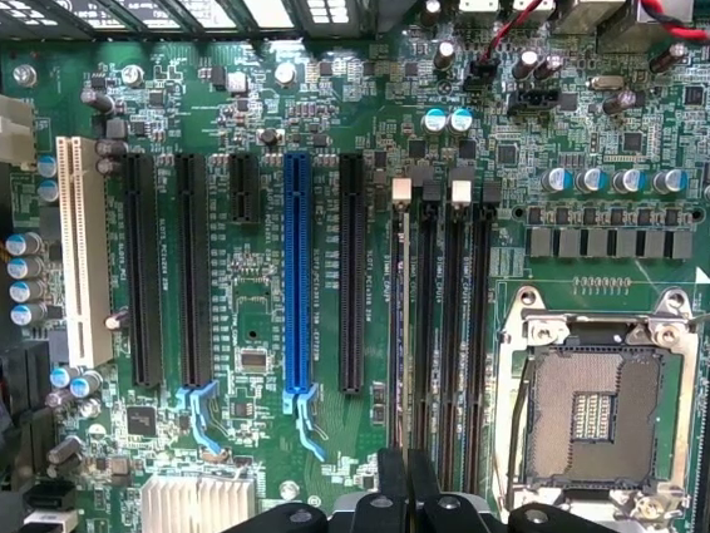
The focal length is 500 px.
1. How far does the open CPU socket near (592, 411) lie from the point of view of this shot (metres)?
Approximately 0.190 m
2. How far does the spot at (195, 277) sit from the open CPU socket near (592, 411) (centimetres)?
Approximately 16.5 cm
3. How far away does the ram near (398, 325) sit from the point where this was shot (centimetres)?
Approximately 19.3 cm
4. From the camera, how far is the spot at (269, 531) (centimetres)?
Approximately 8.7 cm
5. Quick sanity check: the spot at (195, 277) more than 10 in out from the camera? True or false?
False
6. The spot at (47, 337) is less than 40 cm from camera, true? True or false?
True
